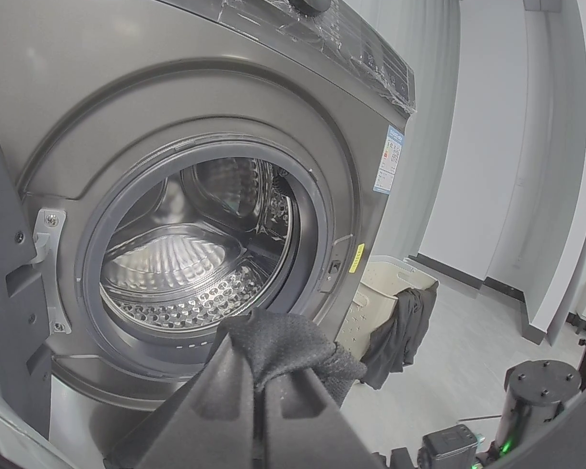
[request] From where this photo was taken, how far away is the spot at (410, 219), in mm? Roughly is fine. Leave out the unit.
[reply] 2007
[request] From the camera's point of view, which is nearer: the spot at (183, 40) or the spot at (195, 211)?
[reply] spot at (183, 40)
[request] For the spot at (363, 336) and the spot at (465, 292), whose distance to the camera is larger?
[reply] spot at (465, 292)
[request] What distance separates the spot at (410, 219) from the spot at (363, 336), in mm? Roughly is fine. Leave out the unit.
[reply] 1561
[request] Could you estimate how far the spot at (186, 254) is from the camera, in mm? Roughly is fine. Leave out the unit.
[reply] 557
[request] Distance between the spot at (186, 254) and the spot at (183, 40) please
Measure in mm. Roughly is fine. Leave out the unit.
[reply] 484
